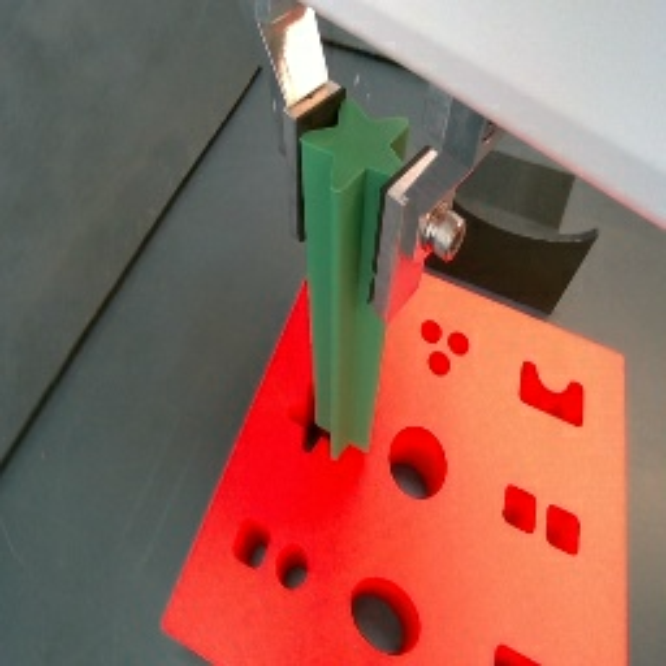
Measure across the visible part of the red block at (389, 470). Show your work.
True size ≈ 24.1 cm
Edges: (227, 470), (625, 470)
Size in the image = 625 - 227 = 398 px
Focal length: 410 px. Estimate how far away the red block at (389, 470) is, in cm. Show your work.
Distance from the camera = focal length · true size / size in the image = 410 · 24.1 / 398 = 24.8 cm
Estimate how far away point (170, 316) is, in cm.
35.0
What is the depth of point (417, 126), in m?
0.462
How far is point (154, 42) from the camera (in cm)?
40.1
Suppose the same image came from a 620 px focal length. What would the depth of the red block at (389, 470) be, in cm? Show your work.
Distance from the camera = focal length · true size / size in the image = 620 · 24.1 / 398 = 37.5 cm
